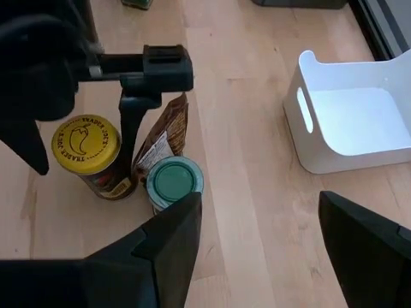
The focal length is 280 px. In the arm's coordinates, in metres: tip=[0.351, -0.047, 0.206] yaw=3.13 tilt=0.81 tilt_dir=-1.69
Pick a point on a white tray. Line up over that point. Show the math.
White tray: pixel (385, 108)
Spot straight below the gripper: (219, 255)
Gap right in the picture ≈ 0.241 m
Gap up in the picture ≈ 0.210 m
Picture right, in the arm's axes = (cos(yaw), sin(yaw)) = (cos(3.13), sin(3.13)) = (-1.000, 0.012)
Picture up, in the arm's axes = (-sin(yaw), cos(yaw)) = (-0.012, -1.000)
Move = gap right × picture right + gap up × picture up = 0.241 × (-1.000, 0.012) + 0.210 × (-0.012, -1.000) = (-0.244, -0.207) m
Goal = tip + move = (0.351, -0.047) + (-0.244, -0.207) = (0.107, -0.254) m
Length of the move = √((-0.244)² + (-0.207)²) = 0.320 m
Lined up to begin with (within 0.02 m)? 0.320 ≥ 0.02, so no
